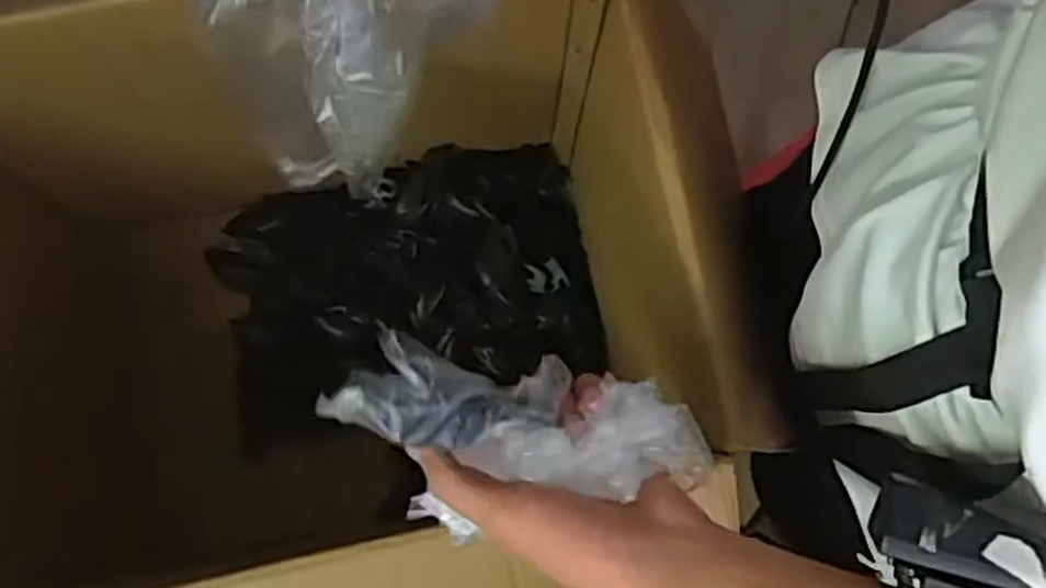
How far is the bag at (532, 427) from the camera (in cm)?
39.7
